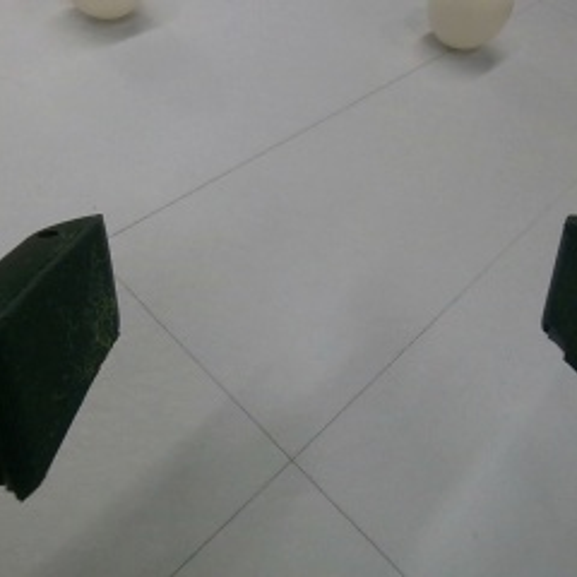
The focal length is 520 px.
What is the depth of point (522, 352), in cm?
16.0
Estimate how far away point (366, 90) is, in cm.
23.7
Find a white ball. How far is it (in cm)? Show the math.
Location: (462, 30)
Opposite edges: (431, 25), (503, 25)
Size in the image = 503 - 431 = 72 px
Actual size ≈ 3.4 cm
Distance = focal length × actual size / size in the image = 520 × 3.4 / 72 = 24.6 cm
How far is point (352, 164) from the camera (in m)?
0.204
